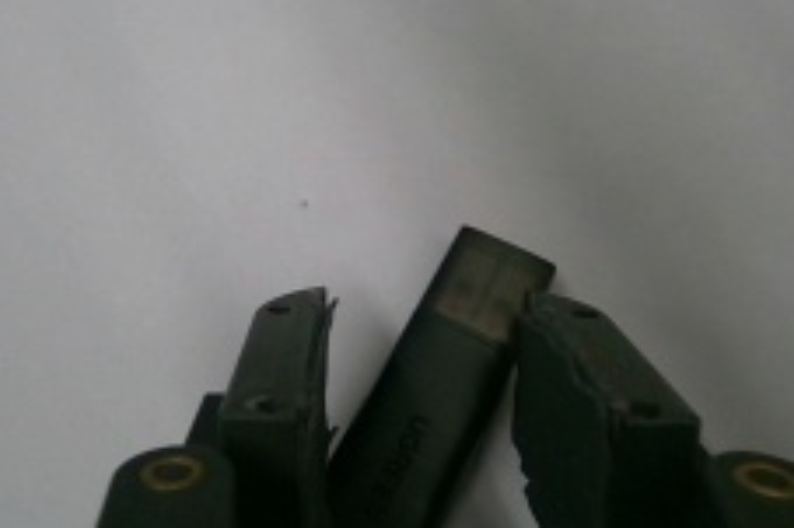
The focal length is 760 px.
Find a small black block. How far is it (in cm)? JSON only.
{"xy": [428, 417], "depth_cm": 10.6}
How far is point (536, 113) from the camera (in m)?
0.130
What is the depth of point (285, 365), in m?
0.079
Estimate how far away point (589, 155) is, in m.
0.126
